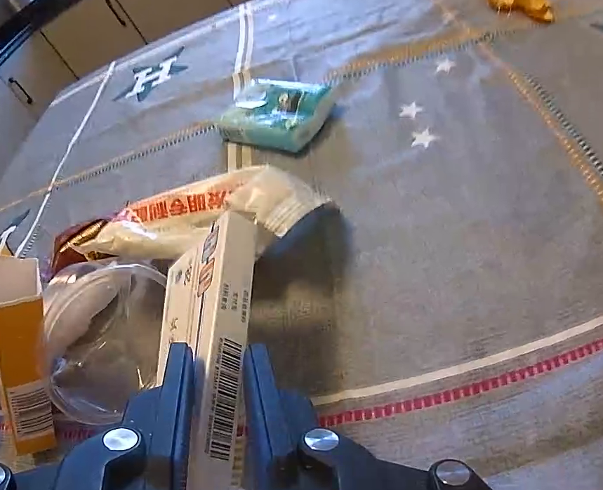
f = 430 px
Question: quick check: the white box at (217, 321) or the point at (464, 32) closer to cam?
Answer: white box at (217, 321)

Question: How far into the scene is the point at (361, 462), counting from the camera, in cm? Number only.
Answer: 7.5

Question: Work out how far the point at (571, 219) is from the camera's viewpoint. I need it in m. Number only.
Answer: 0.183

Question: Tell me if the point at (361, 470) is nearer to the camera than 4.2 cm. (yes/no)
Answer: no

